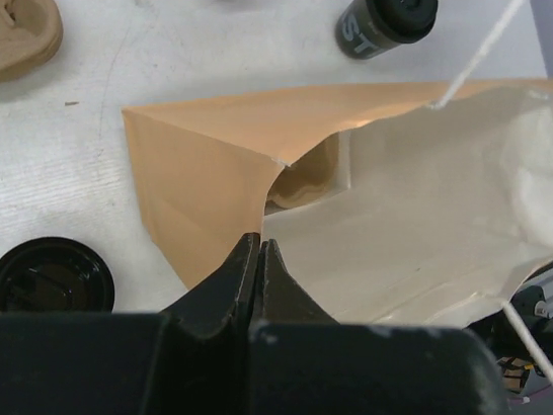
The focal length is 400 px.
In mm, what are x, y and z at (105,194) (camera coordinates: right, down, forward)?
(-164, -12, 381)

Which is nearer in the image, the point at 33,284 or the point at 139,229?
the point at 33,284

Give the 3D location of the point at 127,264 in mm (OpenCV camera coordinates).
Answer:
(-145, 55, 385)

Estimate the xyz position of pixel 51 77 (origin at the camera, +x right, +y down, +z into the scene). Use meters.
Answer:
(-0.212, -0.122, 0.367)

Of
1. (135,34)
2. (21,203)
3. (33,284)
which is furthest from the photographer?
(135,34)

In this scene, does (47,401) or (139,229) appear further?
(139,229)

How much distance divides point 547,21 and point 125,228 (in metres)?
0.77

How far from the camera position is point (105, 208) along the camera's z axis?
38.1 centimetres

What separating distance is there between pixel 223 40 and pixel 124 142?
158 millimetres

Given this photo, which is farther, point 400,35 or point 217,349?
point 400,35

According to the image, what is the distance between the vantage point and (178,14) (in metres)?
0.42

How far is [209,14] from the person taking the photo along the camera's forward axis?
0.43 meters

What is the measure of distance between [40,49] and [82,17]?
0.09m

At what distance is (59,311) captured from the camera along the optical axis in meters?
0.31

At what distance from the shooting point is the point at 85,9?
38.1 centimetres

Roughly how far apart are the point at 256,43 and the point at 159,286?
0.29 metres

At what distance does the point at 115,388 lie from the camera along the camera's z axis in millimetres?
30

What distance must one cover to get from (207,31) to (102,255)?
0.26 m

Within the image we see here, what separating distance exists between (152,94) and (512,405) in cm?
64.2

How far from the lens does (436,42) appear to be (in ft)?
1.83

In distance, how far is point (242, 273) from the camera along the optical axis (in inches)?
4.07

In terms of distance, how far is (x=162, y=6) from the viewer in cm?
41.1

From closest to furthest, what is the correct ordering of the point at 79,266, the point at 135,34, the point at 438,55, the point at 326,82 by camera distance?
the point at 79,266, the point at 135,34, the point at 326,82, the point at 438,55
